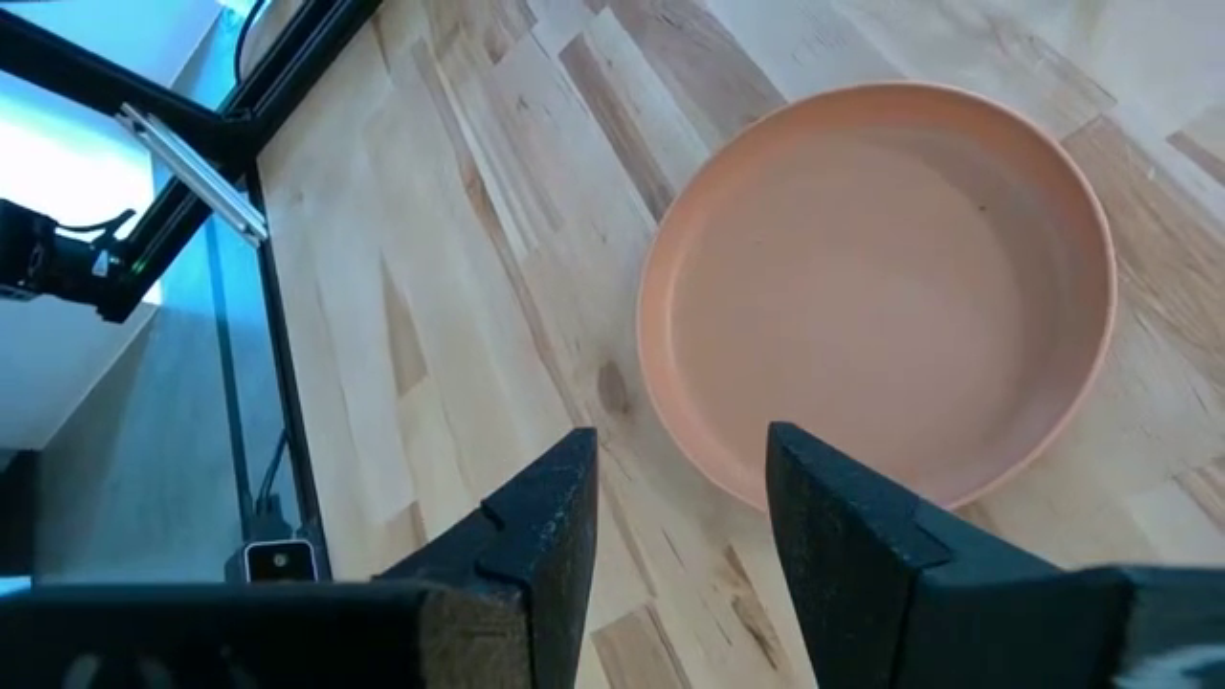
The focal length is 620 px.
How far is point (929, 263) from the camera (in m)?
0.255
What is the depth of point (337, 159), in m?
0.529
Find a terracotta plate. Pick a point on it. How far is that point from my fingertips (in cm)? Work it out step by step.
Where the fingertips would meet: pixel (685, 452), depth: about 10.9 cm
Terracotta plate: pixel (877, 299), depth: about 26.3 cm
Forward = object depth - fingertip depth = 26.3 - 10.9 = 15.4 cm
Right of the fingertips: about 9.7 cm
Down from the fingertips: about -3.8 cm
Distance = sqrt(forward^2 + right^2 + down^2) = sqrt(15.4^2 + 9.7^2 + (-3.8)^2) = 18.6 cm
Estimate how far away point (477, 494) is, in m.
0.361
